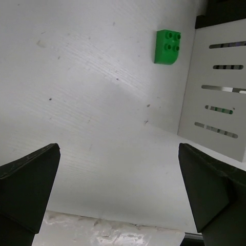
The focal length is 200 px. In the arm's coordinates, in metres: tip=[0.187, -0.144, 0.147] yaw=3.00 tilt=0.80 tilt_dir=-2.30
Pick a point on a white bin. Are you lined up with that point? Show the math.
White bin: pixel (226, 87)
Going straight down, the gripper lands at: (69, 115)
Error right in the picture ≈ 0.207 m
Error up in the picture ≈ 0.034 m
Picture right, in the arm's axes = (cos(yaw), sin(yaw)) = (cos(3.00), sin(3.00)) = (-0.990, 0.141)
Picture up, in the arm's axes = (-sin(yaw), cos(yaw)) = (-0.141, -0.990)
Move = error right × picture right + error up × picture up = 0.207 × (-0.990, 0.141) + 0.034 × (-0.141, -0.990) = (-0.210, -0.004) m
New position = tip + move = (0.187, -0.144) + (-0.210, -0.004) = (-0.023, -0.148) m
Distance to move = √((-0.210)² + (-0.004)²) = 0.210 m
Lined up (within 0.02 m)? 0.210 ≥ 0.02, so no
